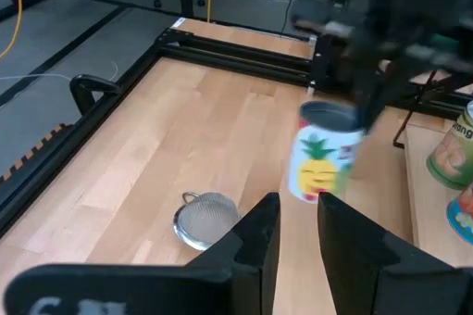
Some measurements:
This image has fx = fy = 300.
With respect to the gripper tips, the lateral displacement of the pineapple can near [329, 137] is 4 cm right.
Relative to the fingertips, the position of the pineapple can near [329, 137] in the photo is higher.
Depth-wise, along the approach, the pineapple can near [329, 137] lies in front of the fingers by 16 cm.
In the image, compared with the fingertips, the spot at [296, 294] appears lower.
